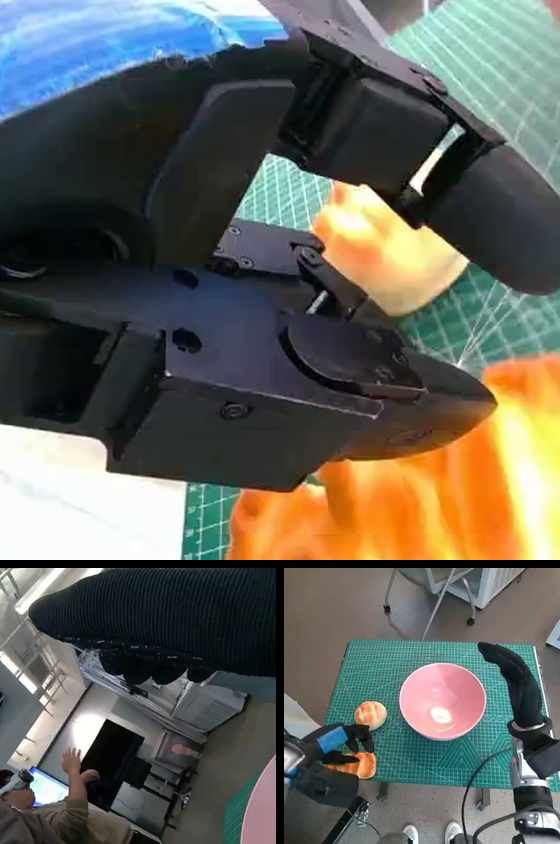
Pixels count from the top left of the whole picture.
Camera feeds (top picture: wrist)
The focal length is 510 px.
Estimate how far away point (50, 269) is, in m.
0.061
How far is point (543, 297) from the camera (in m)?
0.191
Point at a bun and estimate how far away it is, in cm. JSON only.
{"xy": [390, 253], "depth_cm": 20.4}
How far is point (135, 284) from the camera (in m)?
0.067
